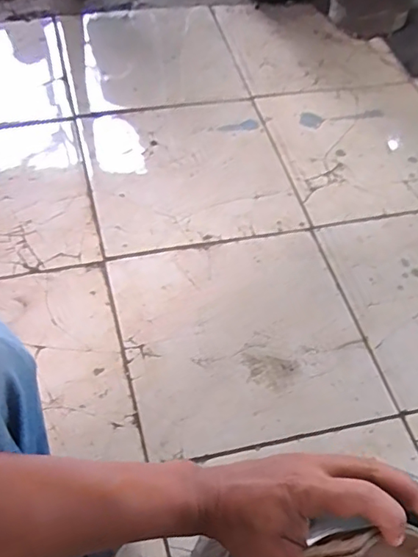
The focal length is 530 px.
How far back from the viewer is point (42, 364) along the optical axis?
0.829 metres

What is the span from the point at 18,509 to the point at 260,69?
4.158ft

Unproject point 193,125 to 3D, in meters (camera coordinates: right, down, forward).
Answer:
(-0.037, -0.321, 1.225)

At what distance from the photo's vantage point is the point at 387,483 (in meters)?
0.327

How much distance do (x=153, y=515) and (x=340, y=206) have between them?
887 millimetres

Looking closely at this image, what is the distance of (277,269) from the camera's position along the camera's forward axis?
1.002m

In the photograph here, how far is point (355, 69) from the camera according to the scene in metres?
1.403

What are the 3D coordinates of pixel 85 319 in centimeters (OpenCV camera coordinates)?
(-20.8, 7.2, 88.8)

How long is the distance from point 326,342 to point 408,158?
51.6 cm

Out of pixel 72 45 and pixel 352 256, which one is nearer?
pixel 352 256

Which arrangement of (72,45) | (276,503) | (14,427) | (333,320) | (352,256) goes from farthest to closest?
(72,45)
(352,256)
(333,320)
(14,427)
(276,503)

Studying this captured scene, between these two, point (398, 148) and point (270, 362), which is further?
point (398, 148)

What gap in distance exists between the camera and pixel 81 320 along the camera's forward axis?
887mm

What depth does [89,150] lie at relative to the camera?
115.7 centimetres

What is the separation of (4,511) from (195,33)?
55.44 inches

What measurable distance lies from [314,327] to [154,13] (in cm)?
103.8

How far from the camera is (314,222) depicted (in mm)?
1079

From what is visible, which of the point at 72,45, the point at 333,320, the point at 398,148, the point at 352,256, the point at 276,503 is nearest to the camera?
the point at 276,503

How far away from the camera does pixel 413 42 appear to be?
4.913ft

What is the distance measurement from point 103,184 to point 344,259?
493mm

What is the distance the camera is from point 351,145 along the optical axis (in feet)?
3.990

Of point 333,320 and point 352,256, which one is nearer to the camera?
point 333,320

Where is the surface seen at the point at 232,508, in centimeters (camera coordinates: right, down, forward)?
(1.5, 14.8, 32.3)
